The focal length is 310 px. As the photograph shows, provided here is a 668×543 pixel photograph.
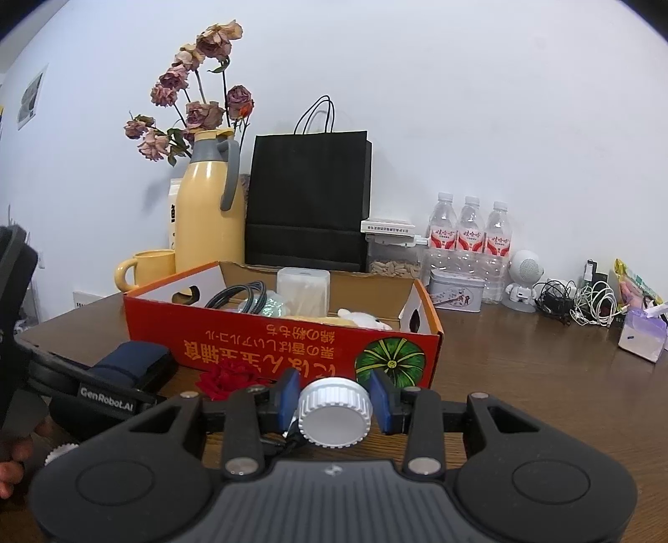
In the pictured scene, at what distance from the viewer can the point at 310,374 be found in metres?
0.266

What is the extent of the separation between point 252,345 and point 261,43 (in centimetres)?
82.8

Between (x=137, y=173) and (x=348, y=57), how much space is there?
72.4 cm

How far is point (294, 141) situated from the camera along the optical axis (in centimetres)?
57.8

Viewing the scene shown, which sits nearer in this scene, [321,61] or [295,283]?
[295,283]

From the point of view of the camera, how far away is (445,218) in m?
0.623

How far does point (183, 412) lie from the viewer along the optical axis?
0.249ft

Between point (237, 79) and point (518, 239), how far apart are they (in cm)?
82.7

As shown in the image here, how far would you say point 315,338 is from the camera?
25.4 cm

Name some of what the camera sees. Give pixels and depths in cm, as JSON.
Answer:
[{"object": "pouch", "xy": [134, 364], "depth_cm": 23.2}, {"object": "white ribbed cap", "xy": [334, 412], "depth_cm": 11.6}, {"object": "box", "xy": [217, 338], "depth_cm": 27.1}]

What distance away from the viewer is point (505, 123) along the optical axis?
1.815 ft

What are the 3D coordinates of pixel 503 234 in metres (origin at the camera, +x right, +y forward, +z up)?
(0.359, 0.580, 0.141)

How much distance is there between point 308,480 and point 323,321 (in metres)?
0.248

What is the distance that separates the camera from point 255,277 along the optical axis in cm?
49.1

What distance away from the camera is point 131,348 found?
0.849 ft

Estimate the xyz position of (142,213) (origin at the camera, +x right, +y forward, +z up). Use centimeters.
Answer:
(-61.0, 82.1, 27.7)

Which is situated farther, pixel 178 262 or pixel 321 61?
pixel 321 61
